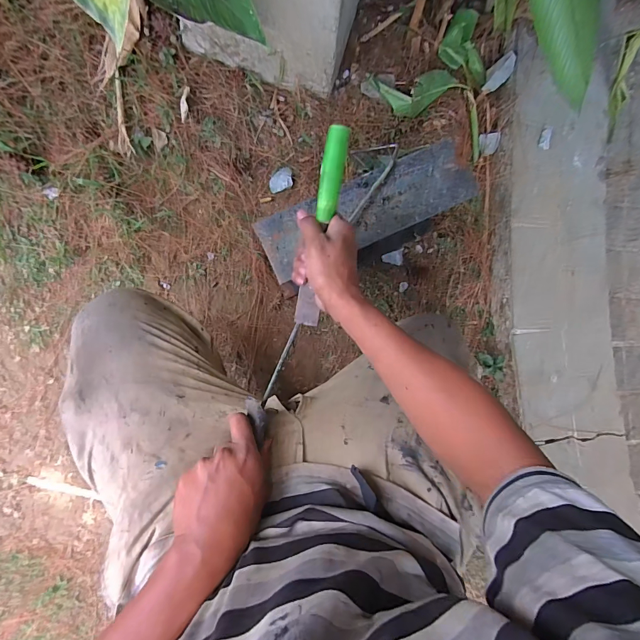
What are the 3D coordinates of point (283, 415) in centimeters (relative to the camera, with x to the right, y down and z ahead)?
(-4.7, 12.3, 46.6)

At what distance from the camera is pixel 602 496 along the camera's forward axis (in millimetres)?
690

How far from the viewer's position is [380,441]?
18.25 inches

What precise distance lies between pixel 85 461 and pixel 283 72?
2.364 ft

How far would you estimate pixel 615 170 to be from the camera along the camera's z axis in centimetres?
85.9

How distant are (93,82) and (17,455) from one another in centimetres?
71.1

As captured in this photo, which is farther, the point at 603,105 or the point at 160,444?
the point at 603,105

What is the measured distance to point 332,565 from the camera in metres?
0.305

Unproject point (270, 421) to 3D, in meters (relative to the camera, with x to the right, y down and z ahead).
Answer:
(-0.062, 0.126, 0.448)

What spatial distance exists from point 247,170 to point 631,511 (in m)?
0.996

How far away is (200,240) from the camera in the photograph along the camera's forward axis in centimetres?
71.4

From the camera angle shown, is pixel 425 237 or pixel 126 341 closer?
pixel 126 341

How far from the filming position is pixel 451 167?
1.822 feet

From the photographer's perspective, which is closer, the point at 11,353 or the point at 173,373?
the point at 173,373

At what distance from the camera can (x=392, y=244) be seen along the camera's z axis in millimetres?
729

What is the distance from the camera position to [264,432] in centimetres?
43.4

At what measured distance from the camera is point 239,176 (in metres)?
0.711

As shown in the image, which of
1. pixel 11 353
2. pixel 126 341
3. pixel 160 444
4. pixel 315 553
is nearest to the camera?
pixel 315 553

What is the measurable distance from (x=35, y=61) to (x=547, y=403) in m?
1.133

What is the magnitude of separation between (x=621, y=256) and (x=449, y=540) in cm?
80.6

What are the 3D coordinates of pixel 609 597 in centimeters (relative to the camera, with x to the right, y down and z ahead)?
(16.2, 15.6, 20.3)

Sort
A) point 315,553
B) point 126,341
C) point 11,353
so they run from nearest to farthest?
point 315,553 → point 126,341 → point 11,353

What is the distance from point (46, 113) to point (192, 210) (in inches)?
12.05
